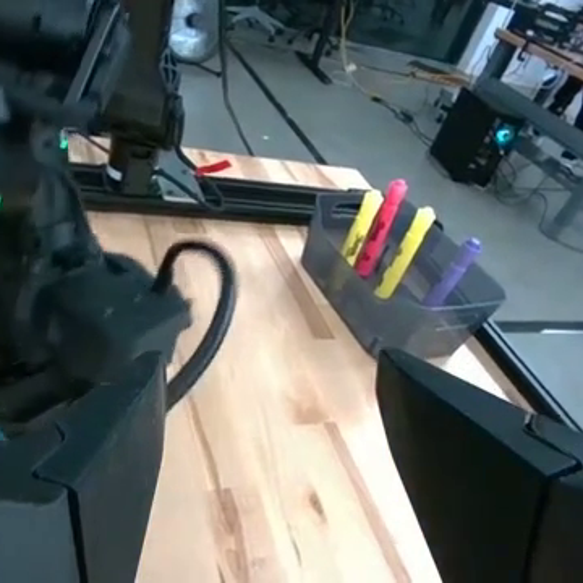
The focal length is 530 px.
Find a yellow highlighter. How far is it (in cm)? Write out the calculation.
Position in the image: (371, 200)
Edge pixels: (345, 260), (376, 191)
Apparent size = √((376 - 345)² + (260 - 191)²) = 76 px
Actual size ≈ 7.8 cm
Depth = focal length × actual size / apparent size = 530 × 7.8 / 76 = 54.4 cm
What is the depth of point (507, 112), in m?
3.133
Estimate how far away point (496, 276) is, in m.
2.586
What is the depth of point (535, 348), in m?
2.198
